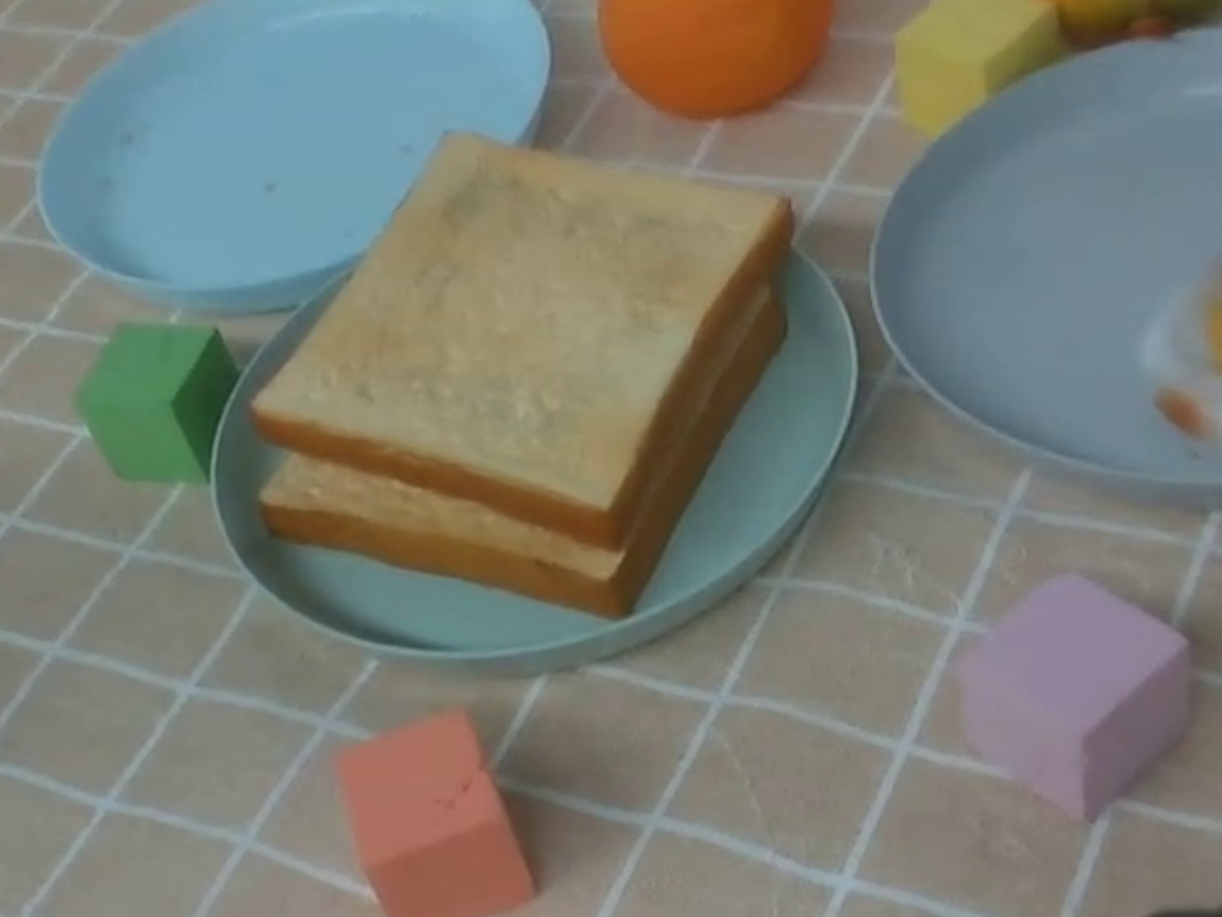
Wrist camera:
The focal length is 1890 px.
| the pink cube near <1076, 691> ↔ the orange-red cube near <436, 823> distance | 14 cm |
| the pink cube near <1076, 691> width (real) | 5 cm |
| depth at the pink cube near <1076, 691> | 41 cm |
